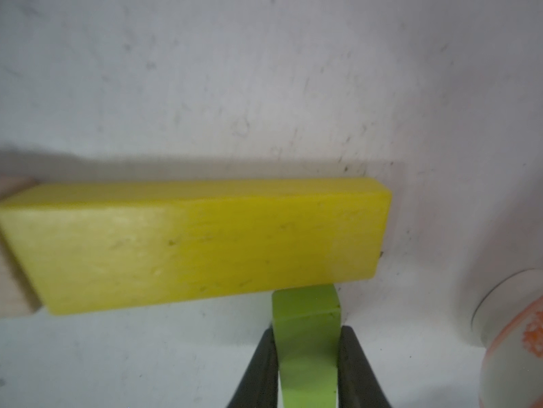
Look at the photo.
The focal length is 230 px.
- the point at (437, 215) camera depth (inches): 3
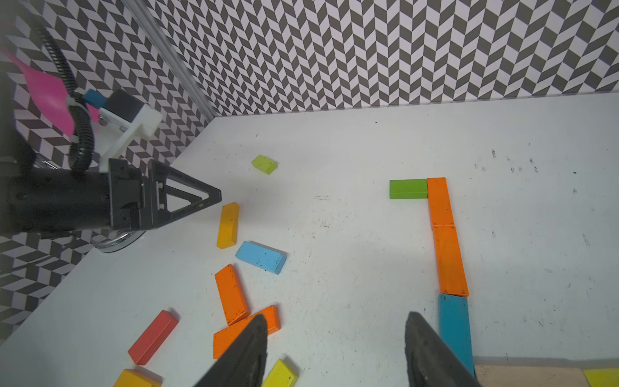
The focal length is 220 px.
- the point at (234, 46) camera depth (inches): 22
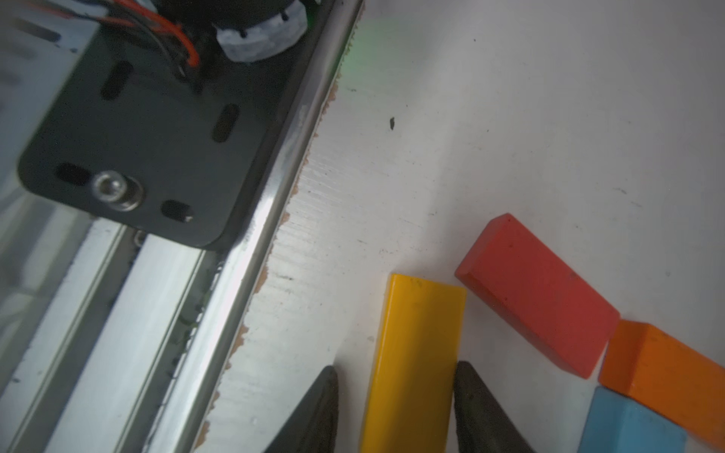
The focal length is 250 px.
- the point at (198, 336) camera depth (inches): 4
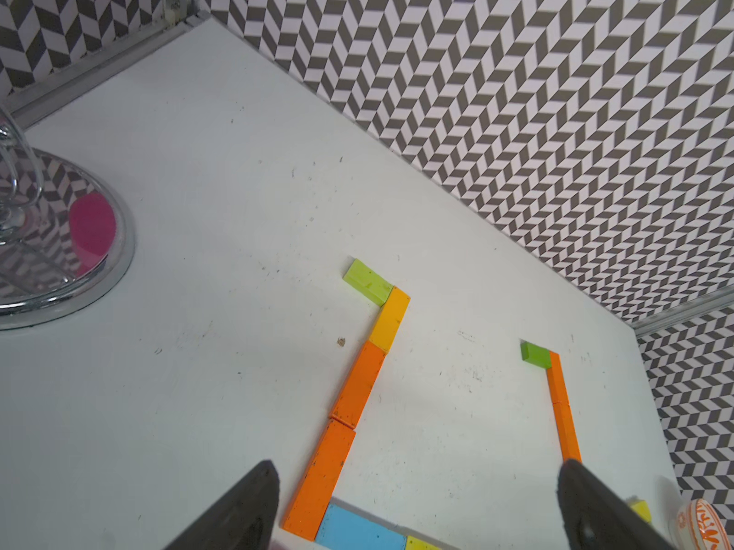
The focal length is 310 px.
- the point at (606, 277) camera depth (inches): 27
